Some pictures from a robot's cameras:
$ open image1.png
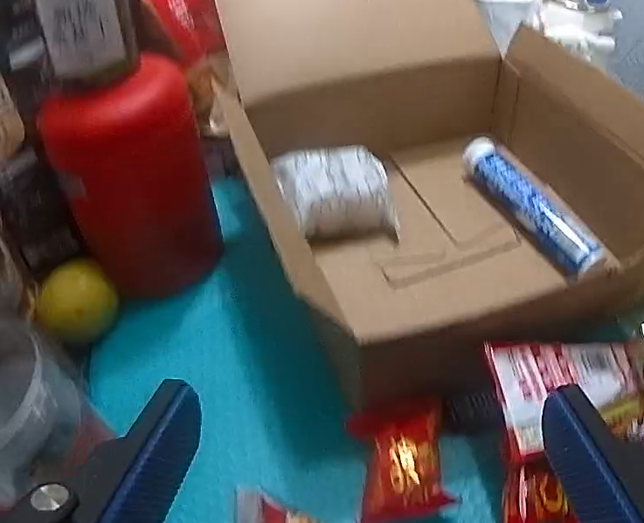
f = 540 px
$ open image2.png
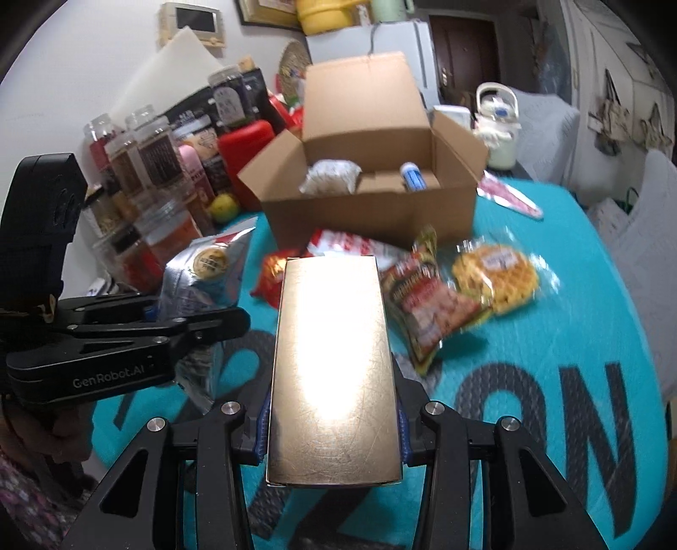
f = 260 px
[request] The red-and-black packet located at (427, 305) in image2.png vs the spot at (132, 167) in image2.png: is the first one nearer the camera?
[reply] Yep.
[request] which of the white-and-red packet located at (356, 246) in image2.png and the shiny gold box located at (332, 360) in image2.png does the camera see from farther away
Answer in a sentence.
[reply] Of the pair the white-and-red packet located at (356, 246) in image2.png and the shiny gold box located at (332, 360) in image2.png, the one farther out is the white-and-red packet.
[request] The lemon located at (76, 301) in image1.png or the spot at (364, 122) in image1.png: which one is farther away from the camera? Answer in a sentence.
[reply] Of the lemon located at (76, 301) in image1.png and the spot at (364, 122) in image1.png, the one farther from the camera is the spot at (364, 122) in image1.png.
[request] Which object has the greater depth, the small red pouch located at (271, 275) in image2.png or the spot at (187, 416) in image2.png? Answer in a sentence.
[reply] Between the small red pouch located at (271, 275) in image2.png and the spot at (187, 416) in image2.png, the greater distance from the camera belongs to the small red pouch located at (271, 275) in image2.png.
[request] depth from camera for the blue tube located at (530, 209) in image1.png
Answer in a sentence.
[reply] The z-distance from the camera to the blue tube located at (530, 209) in image1.png is 37.1 cm.
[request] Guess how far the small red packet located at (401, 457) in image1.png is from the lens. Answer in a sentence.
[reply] Relative to the camera, the small red packet located at (401, 457) in image1.png sits at a depth of 24.9 cm.
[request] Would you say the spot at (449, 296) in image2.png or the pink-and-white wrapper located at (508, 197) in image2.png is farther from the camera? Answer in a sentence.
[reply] Comparing the pink-and-white wrapper located at (508, 197) in image2.png and the spot at (449, 296) in image2.png, the more distant object is the pink-and-white wrapper located at (508, 197) in image2.png.
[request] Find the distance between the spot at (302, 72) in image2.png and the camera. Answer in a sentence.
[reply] The spot at (302, 72) in image2.png is at a depth of 61.4 cm.
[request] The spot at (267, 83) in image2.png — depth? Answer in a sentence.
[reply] The spot at (267, 83) in image2.png sits 69.3 cm from the camera.
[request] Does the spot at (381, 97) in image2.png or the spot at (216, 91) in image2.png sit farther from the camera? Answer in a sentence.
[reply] Of the pair the spot at (381, 97) in image2.png and the spot at (216, 91) in image2.png, the one farther out is the spot at (381, 97) in image2.png.
